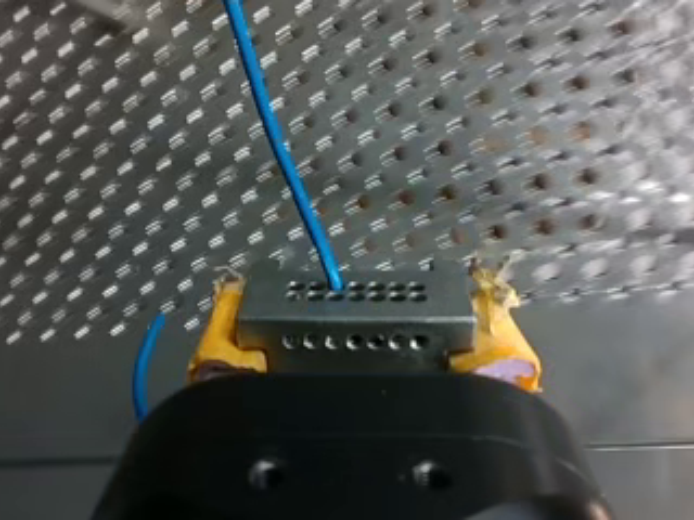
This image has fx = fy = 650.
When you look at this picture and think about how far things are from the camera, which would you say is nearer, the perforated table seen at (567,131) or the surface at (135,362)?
the perforated table seen at (567,131)
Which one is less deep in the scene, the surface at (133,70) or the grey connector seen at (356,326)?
the grey connector seen at (356,326)
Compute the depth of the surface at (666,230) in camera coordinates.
27.4 cm
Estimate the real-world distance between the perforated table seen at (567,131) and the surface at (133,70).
20.1 cm
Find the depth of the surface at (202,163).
31.1 cm
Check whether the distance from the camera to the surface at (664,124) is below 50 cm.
yes
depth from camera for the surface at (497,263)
29.0 cm
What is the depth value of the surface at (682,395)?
28.1 cm
